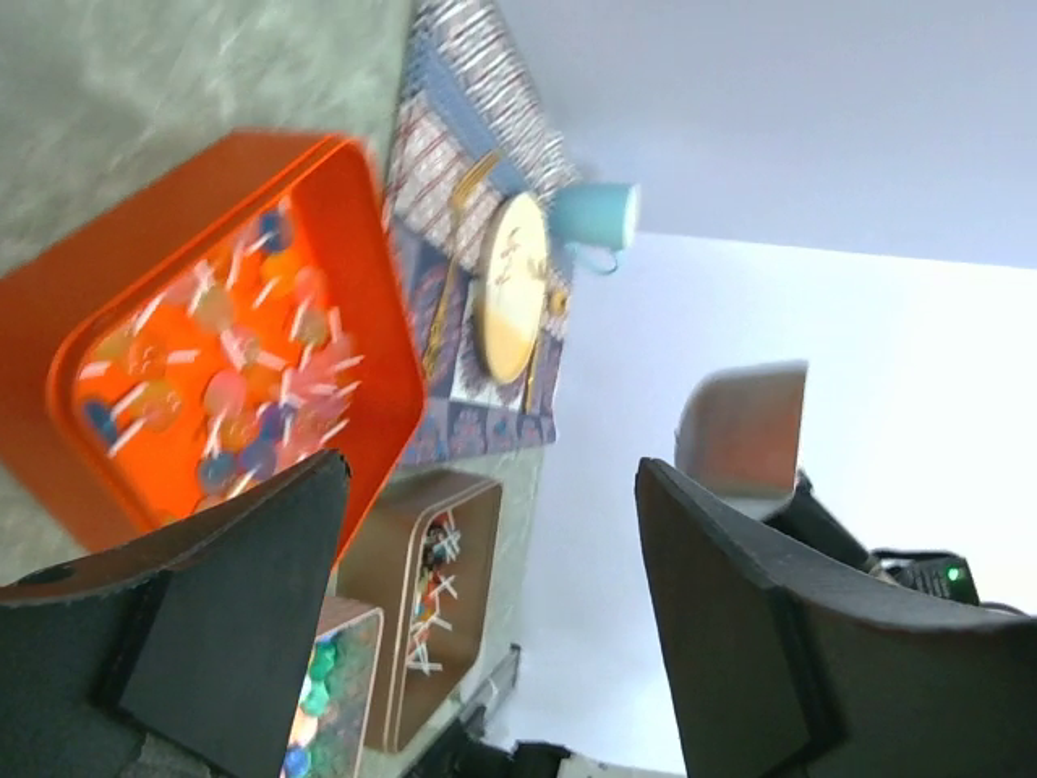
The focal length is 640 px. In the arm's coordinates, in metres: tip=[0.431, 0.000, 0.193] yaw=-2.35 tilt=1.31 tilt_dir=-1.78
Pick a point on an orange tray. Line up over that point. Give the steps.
Orange tray: pixel (214, 333)
Spot straight below the gripper: (92, 406)
Offset right in the picture ≈ 0.100 m
Offset up in the picture ≈ -0.004 m
Picture right, in the arm's axes = (cos(yaw), sin(yaw)) = (cos(-2.35), sin(-2.35)) = (-0.703, -0.711)
Picture up, in the arm's axes = (-sin(yaw), cos(yaw)) = (0.711, -0.703)
Move = offset right × picture right + offset up × picture up = 0.100 × (-0.703, -0.711) + (-0.004) × (0.711, -0.703) = (-0.073, -0.068) m
Goal = tip + move = (0.431, 0.000) + (-0.073, -0.068) = (0.358, -0.068) m
Distance to move = √((-0.073)² + (-0.068)²) = 0.100 m
Lined up to begin with (within 0.02 m)? 0.100 ≥ 0.02, so no
